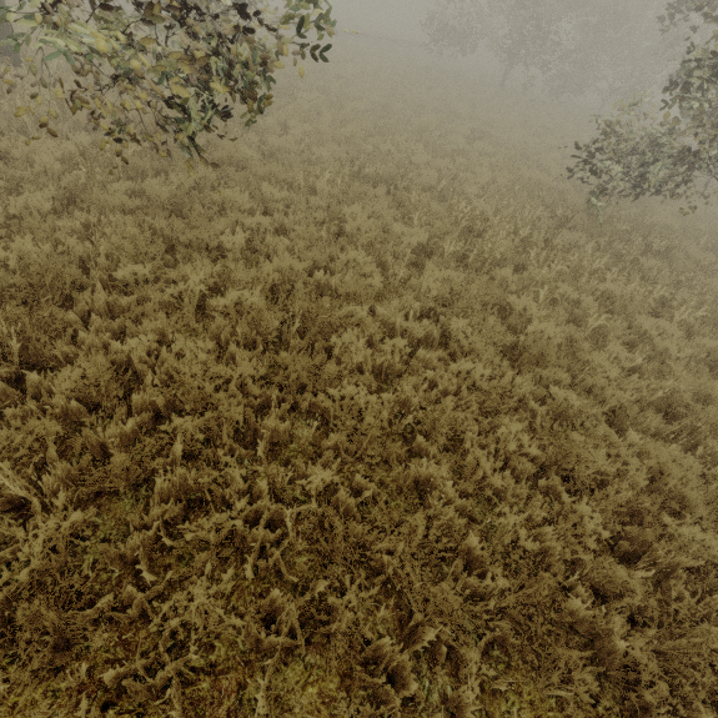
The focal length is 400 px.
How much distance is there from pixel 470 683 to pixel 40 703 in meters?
2.81

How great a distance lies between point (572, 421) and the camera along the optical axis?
17.4 ft

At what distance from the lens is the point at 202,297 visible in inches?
223

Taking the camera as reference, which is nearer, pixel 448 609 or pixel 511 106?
pixel 448 609

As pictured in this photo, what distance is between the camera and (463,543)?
372 centimetres

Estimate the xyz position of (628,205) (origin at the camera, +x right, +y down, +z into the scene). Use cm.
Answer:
(858, -491, 1291)

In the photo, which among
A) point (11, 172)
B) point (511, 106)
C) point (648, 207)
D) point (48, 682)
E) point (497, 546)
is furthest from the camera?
point (511, 106)

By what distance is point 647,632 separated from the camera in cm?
348

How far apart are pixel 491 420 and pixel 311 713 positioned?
3.33 metres

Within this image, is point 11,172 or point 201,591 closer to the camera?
point 201,591

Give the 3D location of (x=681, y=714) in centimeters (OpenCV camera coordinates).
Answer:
(239, 265, 311)

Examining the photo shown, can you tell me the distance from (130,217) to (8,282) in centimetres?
195

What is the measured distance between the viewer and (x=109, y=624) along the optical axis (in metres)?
2.85

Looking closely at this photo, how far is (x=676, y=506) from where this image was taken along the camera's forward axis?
14.4 ft

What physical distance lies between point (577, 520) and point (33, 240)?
7255 millimetres

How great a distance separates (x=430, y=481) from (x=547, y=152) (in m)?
17.1

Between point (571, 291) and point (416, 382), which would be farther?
point (571, 291)

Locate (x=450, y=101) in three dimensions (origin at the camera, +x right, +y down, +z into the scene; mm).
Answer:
(4709, -13379, 20624)

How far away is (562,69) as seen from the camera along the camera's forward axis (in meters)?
27.0

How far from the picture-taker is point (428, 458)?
4.15 metres

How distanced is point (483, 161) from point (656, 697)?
13369 mm

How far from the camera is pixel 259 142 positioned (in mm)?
9951

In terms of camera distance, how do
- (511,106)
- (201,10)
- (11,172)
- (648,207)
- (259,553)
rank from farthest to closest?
(511,106) > (648,207) > (11,172) > (201,10) > (259,553)
